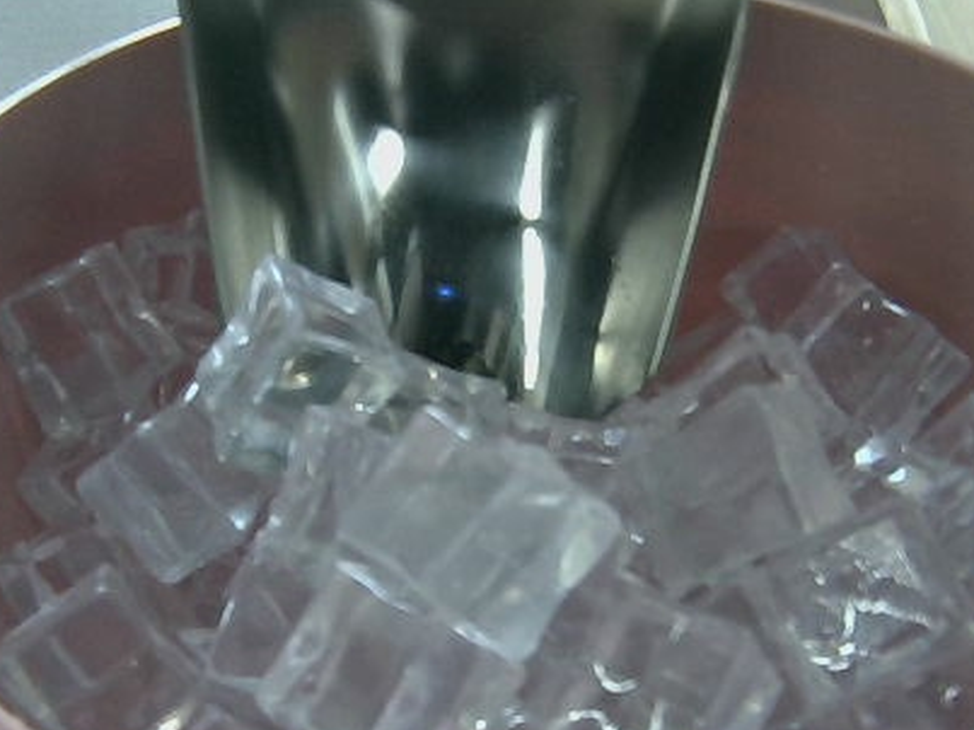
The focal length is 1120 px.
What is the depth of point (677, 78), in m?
0.182
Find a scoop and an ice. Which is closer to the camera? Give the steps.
Scoop: at (457, 109), depth: about 18.1 cm
Ice: at (467, 528), depth: about 14.2 cm
Comparison: 14.2 < 18.1
Closer to the camera: ice
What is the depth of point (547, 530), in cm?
14.2
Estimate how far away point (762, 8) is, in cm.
21.3
